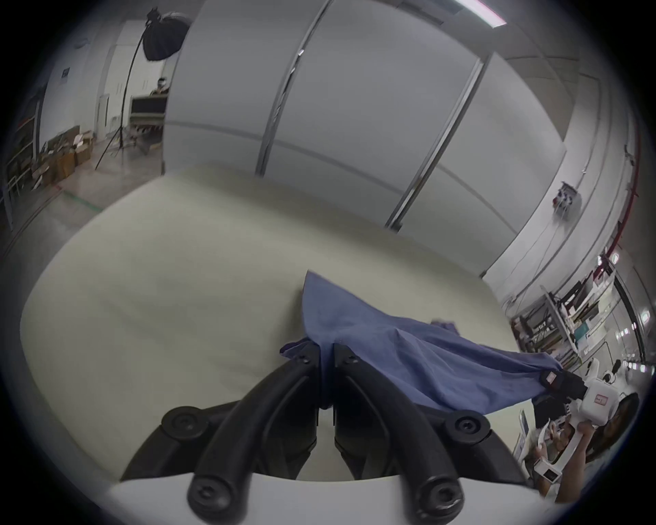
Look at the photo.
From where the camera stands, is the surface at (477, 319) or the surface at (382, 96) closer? the surface at (477, 319)
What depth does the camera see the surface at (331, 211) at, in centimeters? 85.9 centimetres
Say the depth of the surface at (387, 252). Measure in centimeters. 77.5 centimetres
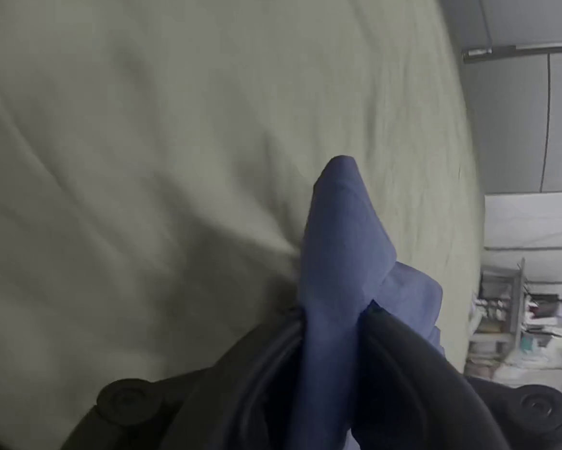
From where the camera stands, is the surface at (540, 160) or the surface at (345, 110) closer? the surface at (345, 110)
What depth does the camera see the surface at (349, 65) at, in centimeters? 16.7 centimetres
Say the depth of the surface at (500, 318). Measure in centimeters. 238.3 centimetres
